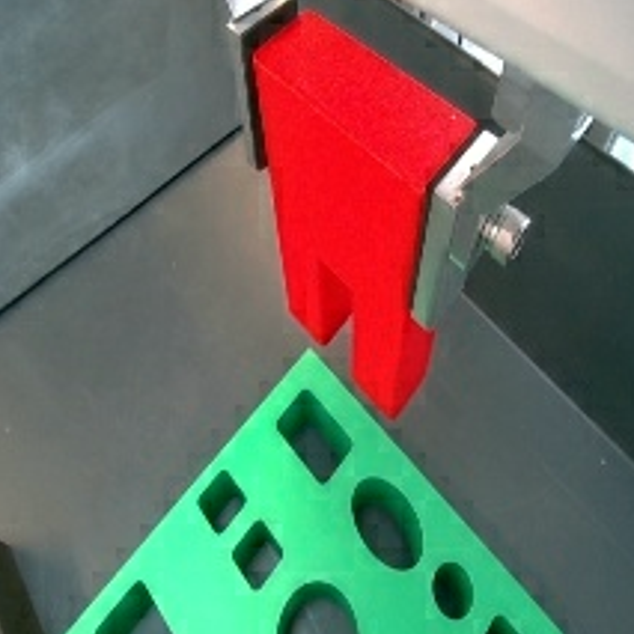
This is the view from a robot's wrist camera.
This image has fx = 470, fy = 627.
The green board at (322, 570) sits 31.4 cm from the camera.
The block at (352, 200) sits 13.2 cm from the camera.
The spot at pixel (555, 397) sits 41.4 cm from the camera.
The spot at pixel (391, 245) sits 12.8 cm from the camera.
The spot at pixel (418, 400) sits 41.7 cm from the camera.
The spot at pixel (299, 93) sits 12.7 cm from the camera.
